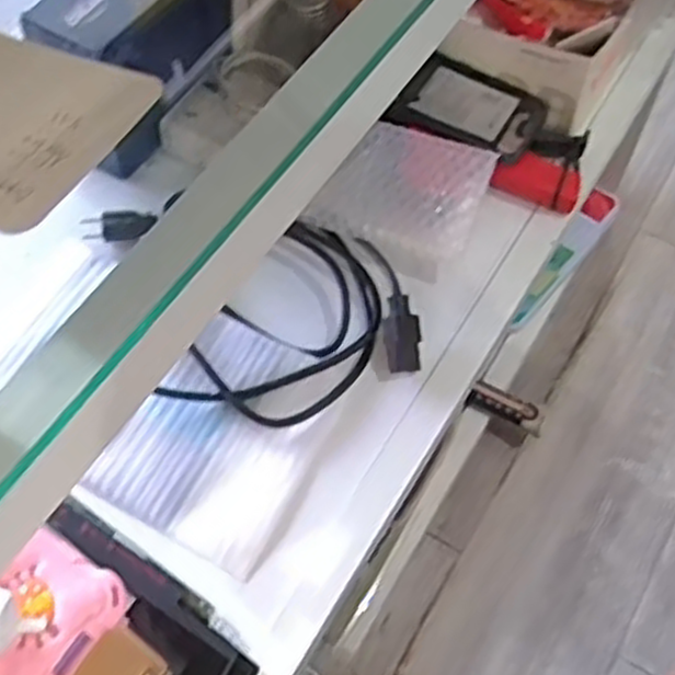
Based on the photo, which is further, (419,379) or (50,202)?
(419,379)

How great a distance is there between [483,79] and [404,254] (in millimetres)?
171

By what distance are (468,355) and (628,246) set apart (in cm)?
47.2

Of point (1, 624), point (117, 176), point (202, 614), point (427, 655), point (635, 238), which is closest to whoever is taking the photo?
point (1, 624)

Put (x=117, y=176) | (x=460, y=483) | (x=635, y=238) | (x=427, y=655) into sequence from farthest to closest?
(x=635, y=238)
(x=460, y=483)
(x=427, y=655)
(x=117, y=176)

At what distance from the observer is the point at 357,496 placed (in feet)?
1.886

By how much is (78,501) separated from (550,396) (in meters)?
0.547

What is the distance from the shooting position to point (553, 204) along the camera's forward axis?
656mm

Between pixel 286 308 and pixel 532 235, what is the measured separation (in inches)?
7.59

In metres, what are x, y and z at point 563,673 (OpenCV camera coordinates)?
(0.195, 0.289, 0.794)

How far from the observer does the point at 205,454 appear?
0.563 metres

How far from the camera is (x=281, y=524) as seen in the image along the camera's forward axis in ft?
1.817

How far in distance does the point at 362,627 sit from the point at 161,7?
550mm

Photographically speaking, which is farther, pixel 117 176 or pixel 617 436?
pixel 617 436

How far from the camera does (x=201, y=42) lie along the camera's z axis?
65.8 centimetres

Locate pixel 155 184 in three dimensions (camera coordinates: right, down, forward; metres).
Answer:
(-0.147, -0.123, 0.671)

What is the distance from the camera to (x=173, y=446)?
0.565 metres

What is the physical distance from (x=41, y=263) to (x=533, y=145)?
0.391 meters

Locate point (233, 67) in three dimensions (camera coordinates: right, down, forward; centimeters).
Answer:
(-8.6, -22.4, 68.6)

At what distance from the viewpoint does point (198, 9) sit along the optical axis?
2.109 ft

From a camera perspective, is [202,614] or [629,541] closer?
[202,614]

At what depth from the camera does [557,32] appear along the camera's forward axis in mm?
638

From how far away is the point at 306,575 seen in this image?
54.7cm
